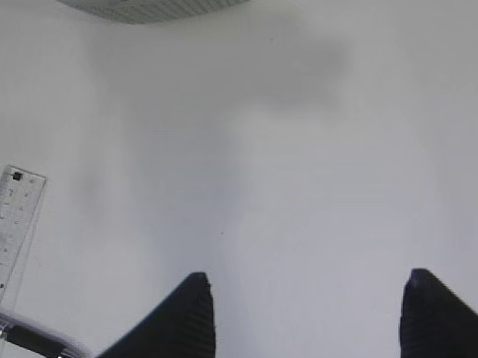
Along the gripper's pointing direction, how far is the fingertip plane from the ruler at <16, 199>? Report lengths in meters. 0.209 m
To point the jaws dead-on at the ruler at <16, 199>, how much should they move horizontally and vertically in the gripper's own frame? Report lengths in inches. left 7.7 in; down 3.0 in
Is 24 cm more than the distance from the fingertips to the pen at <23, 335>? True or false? false
